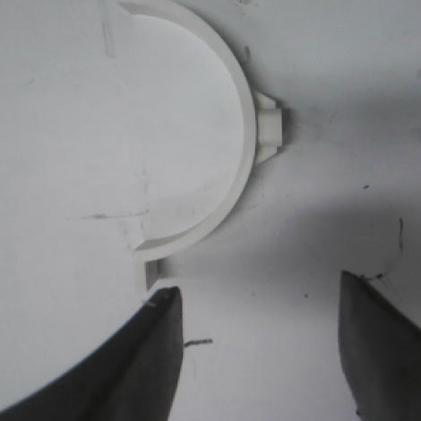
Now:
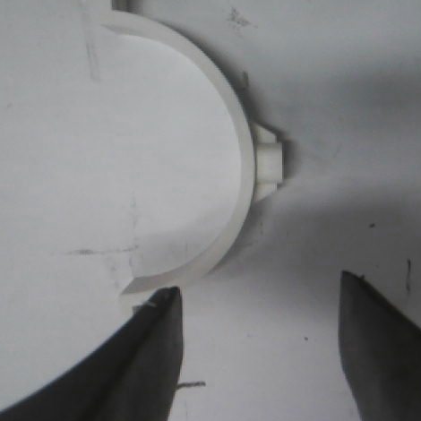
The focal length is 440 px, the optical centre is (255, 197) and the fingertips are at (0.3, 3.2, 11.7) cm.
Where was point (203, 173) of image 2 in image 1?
[208, 141]
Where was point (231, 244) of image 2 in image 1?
[231, 209]
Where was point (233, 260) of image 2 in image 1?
[237, 222]
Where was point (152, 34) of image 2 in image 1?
[165, 12]
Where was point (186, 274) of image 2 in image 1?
[192, 237]
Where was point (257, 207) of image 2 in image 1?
[258, 170]
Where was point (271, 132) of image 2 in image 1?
[271, 99]
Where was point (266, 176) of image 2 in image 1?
[266, 140]
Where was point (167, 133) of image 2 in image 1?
[175, 105]
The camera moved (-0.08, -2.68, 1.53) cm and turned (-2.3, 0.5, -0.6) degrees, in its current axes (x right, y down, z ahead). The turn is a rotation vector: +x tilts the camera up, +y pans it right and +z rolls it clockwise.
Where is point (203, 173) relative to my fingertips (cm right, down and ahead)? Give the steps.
Match in image 1: (208, 141)
Lens distortion: small
Corrected for the turn = (208, 141) rotated by (2.3, -0.5, 0.6) degrees = (205, 122)
Parallax in y = 122 - 173 = -51 px
Pixels from centre = 122 - 197 = -75 px
Depth = (focal length · move down - pixels from centre · move ahead) / parallax = (440 · (-2.68) - (-75) · 1.53) / (-51) = (-1179.2 - (-114.75)) / (-51) = -1064.45 / (-51) = 20.9 cm
Right of the camera = (x - centre x) · depth / focal length = (203 - 255) · 20.9 / 440 = -2.5 cm
Down from the camera = (y - centre y) · depth / focal length = (173 - 197) · 20.9 / 440 = -1.1 cm
From the fingertips = (right, down, depth) - fingertips = (-2.5, -1.1, 20.9) - (0.3, 3.2, 11.7) = (-2.8, -4.3, 9.2) cm
Would the fingertips close on that exact spot? no
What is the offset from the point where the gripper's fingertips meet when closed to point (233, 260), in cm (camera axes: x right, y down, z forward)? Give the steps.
Match in image 1: (237, 222)
Lens distortion: small
Corrected for the turn = (237, 222) rotated by (2.3, -0.5, 0.6) degrees = (233, 204)
Parallax in y = 204 - 260 = -56 px
Pixels from centre = 204 - 197 = 7 px
Depth = (focal length · move down - pixels from centre · move ahead) / parallax = (440 · (-2.68) - 7 · 1.53) / (-56) = (-1179.2 - 10.71) / (-56) = -1189.91 / (-56) = 21.2 cm
Right of the camera = (x - centre x) · depth / focal length = (233 - 255) · 21.2 / 440 = -1.1 cm
Down from the camera = (y - centre y) · depth / focal length = (260 - 197) · 21.2 / 440 = 3.0 cm
From the fingertips = (right, down, depth) - fingertips = (-1.1, 3.0, 21.2) - (0.3, 3.2, 11.7) = (-1.4, -0.2, 9.5) cm
Would the fingertips close on that exact spot? no
